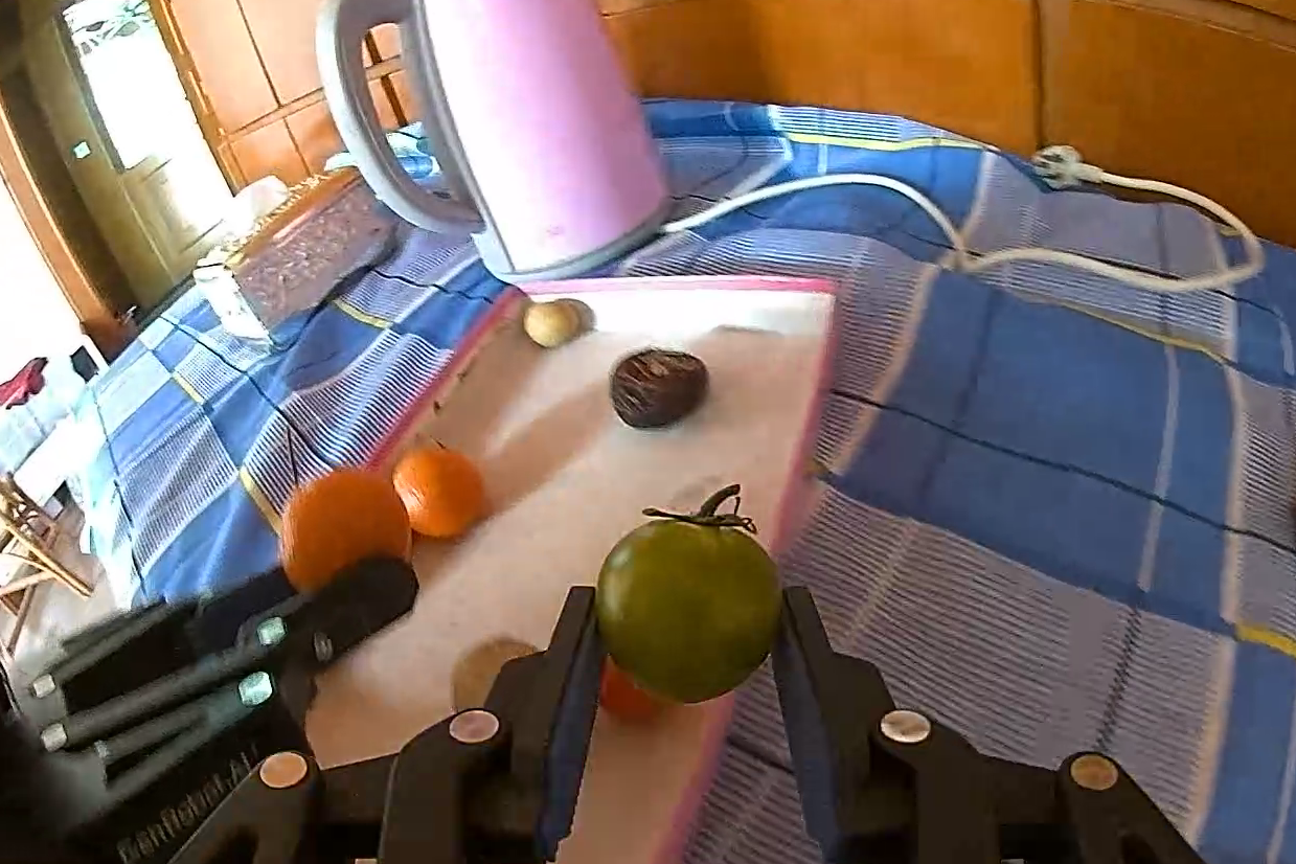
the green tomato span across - 3.2 centimeters
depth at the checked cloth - 23.0 centimeters
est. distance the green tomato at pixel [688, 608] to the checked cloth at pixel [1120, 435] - 22.7 centimeters
